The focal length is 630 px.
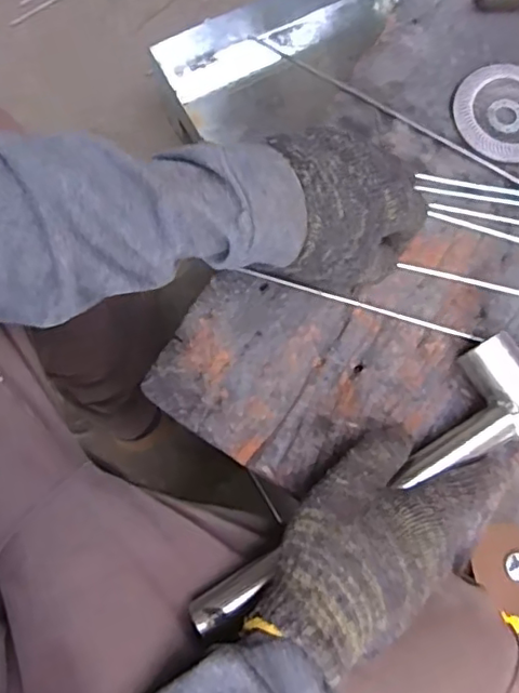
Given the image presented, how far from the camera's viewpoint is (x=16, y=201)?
0.963 feet

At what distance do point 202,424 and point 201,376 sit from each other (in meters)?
0.033

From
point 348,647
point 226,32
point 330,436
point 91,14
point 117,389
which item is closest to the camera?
point 348,647

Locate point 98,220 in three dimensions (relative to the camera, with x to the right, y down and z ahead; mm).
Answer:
(-78, -63, 305)

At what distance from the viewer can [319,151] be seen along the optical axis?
36.1 centimetres

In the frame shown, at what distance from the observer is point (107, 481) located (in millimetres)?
407

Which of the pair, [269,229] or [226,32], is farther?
[226,32]

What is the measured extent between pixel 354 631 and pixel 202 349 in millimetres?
208

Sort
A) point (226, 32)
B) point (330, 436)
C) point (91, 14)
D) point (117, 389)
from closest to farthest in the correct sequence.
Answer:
point (330, 436) → point (117, 389) → point (226, 32) → point (91, 14)

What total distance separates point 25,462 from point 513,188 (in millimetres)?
388

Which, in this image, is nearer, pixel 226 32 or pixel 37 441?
pixel 37 441

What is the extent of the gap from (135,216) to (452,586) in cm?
27.7

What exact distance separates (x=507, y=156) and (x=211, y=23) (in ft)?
1.655

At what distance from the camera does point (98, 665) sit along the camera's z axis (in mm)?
355

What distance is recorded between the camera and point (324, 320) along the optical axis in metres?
0.447

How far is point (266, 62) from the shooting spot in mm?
873

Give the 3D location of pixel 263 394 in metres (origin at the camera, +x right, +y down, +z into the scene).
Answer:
(0.003, 0.031, 0.437)

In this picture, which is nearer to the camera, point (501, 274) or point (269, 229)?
point (269, 229)

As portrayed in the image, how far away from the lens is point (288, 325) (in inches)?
17.59

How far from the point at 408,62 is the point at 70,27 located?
2.392 feet

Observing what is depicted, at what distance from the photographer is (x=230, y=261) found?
13.64 inches

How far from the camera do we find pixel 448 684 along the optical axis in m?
0.343

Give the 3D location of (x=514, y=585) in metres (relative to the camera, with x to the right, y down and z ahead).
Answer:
(0.281, 0.260, 0.700)
